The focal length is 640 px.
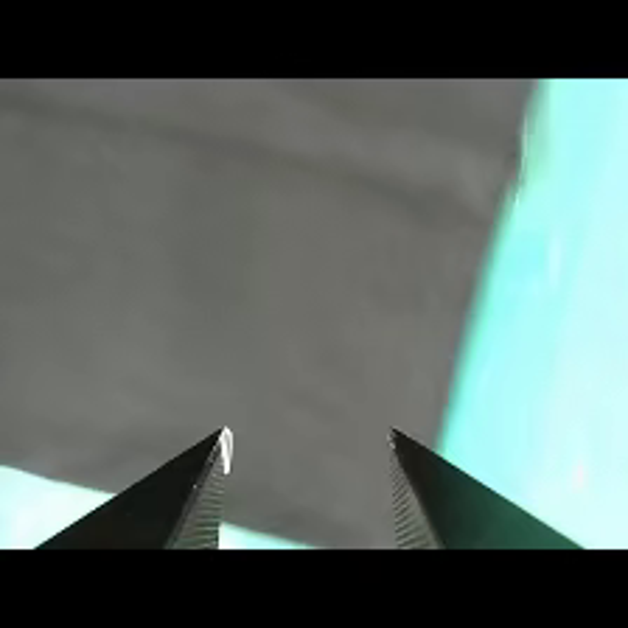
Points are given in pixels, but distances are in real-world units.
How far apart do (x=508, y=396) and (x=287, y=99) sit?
0.579 feet

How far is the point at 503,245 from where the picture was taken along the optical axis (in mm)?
294

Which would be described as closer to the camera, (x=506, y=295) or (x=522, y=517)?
(x=522, y=517)

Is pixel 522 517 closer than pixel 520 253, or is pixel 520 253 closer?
pixel 522 517

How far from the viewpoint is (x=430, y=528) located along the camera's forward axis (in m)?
0.126

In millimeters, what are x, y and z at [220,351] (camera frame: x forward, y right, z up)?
(337, -28, -2)

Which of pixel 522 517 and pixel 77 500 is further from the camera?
pixel 77 500

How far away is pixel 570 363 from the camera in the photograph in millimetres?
305

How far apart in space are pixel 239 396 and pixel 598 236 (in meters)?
0.187

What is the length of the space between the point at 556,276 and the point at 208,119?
0.175 metres

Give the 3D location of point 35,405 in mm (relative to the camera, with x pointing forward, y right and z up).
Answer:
(374, -138, -33)

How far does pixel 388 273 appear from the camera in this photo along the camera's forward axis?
1.002 ft

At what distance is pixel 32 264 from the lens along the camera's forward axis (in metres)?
0.343

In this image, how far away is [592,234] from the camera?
0.283 metres

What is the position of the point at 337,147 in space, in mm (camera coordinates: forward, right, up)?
(291, 30, 92)

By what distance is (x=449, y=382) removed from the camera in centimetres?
31.8

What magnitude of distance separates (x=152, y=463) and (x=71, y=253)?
12.6cm

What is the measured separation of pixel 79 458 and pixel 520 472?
9.70 inches

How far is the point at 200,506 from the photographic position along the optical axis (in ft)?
0.443

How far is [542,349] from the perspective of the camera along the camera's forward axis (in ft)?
1.002

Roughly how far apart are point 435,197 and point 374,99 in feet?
0.168
